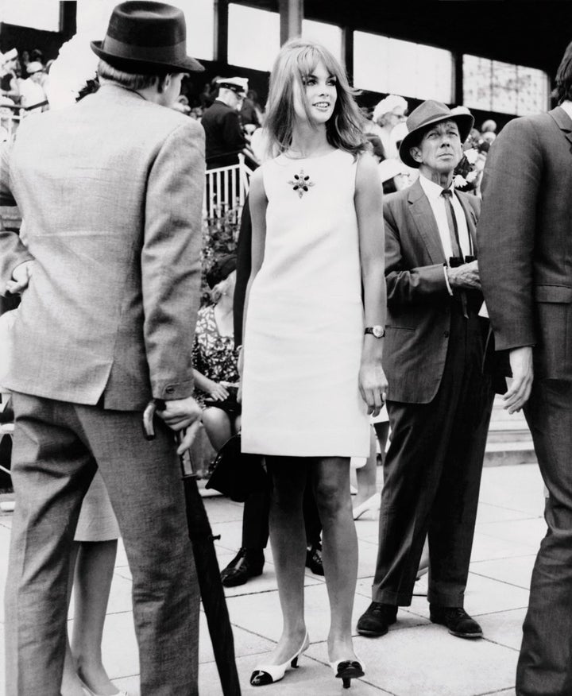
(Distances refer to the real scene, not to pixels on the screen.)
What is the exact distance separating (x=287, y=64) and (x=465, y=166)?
175 centimetres

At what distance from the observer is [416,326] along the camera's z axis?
4.19 meters

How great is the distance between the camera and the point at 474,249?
431cm

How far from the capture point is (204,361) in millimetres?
6762

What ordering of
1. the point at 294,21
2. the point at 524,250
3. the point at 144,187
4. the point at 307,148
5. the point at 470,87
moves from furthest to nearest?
the point at 470,87 → the point at 294,21 → the point at 307,148 → the point at 524,250 → the point at 144,187

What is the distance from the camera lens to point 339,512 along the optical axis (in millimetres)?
3479

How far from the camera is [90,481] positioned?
289cm

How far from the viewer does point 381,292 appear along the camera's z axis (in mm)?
3531

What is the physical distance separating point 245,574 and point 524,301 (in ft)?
7.69

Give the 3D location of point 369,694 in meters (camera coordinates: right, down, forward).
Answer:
(0.27, 1.13, 3.44)

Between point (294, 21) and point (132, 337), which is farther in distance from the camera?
point (294, 21)

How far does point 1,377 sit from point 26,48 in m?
12.5

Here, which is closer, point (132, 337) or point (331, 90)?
point (132, 337)

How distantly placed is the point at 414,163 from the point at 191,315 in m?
2.19

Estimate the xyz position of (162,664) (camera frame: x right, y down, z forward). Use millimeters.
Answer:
(-318, 815, 2707)

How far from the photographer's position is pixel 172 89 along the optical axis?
286cm

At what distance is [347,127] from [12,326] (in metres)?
1.42

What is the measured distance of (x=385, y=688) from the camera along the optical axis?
348 centimetres

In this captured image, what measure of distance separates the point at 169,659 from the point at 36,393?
2.51ft

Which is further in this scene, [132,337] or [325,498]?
[325,498]

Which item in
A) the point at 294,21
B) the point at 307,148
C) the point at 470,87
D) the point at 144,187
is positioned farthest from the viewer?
the point at 470,87

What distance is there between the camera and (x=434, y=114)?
4.41 meters

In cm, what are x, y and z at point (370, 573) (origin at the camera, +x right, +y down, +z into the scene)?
(41, 108, 506)
